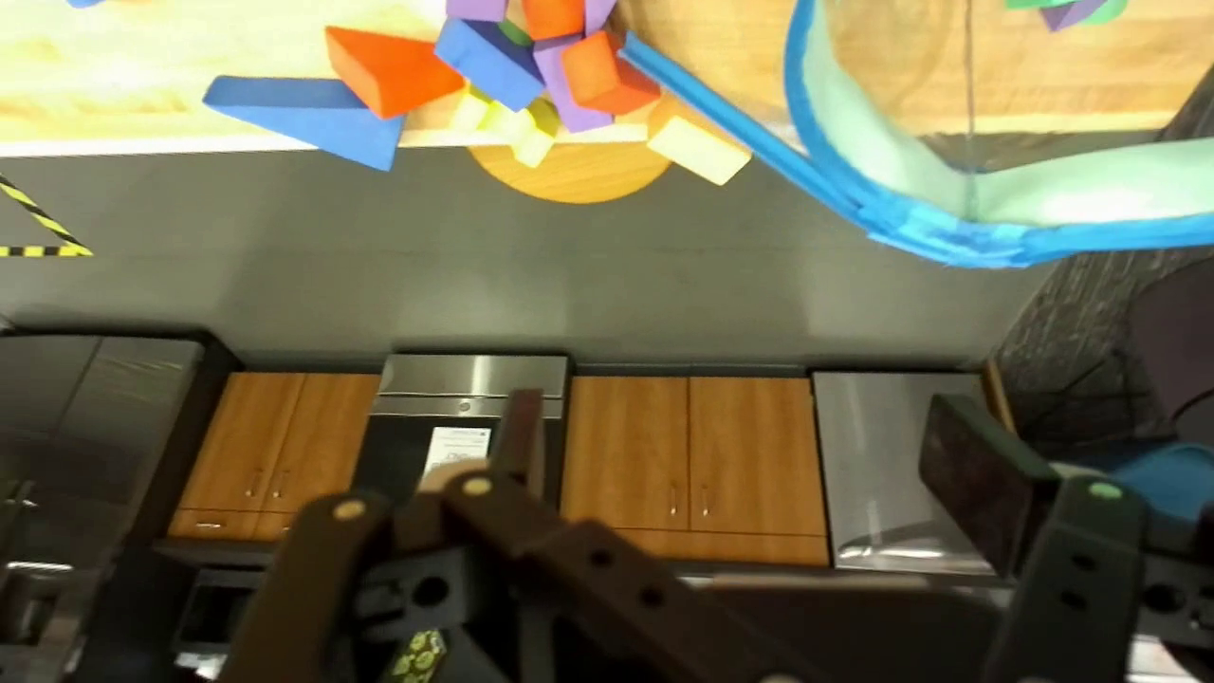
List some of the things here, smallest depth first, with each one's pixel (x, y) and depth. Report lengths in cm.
orange block: [598, 80]; 45.4 cm
purple block: [547, 53]; 47.4 cm
blue block: [506, 71]; 49.0 cm
orange block: [392, 76]; 50.2 cm
yellow block: [471, 110]; 52.2 cm
yellow block: [676, 132]; 52.2 cm
blue block: [325, 115]; 53.8 cm
yellow block: [530, 133]; 53.9 cm
round wooden board: [572, 174]; 104.2 cm
wooden cabinet: [714, 469]; 230.1 cm
stainless steel dishwasher: [423, 401]; 254.2 cm
wooden cabinet: [274, 444]; 254.3 cm

